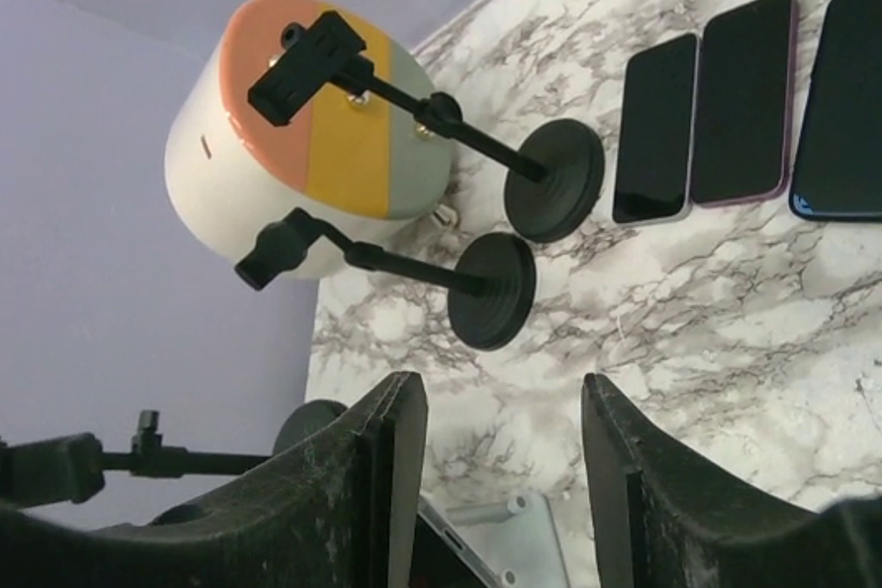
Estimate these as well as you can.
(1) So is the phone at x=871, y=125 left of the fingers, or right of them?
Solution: right
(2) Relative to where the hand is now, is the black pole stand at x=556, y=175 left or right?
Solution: right
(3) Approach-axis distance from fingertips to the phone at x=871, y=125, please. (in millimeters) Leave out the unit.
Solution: 240
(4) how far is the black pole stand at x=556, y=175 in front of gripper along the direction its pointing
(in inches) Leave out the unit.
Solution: 14
